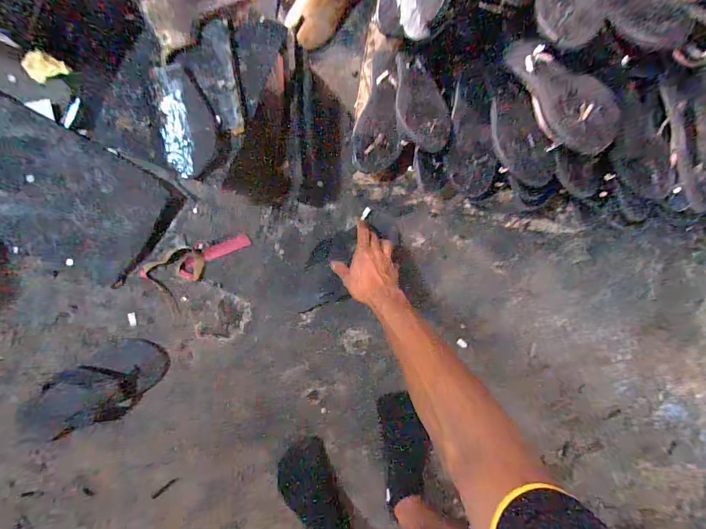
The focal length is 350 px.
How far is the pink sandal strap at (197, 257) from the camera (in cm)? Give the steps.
Opposite edges: (138, 272), (251, 245)
Physical span ≈ 22.1 cm
Span in the image = sqrt((251 - 138)^2 + (272 - 245)^2) = 116 px
Depth = focal length * physical span / span in the image = 350 * 22.1 / 116 = 66.7 cm
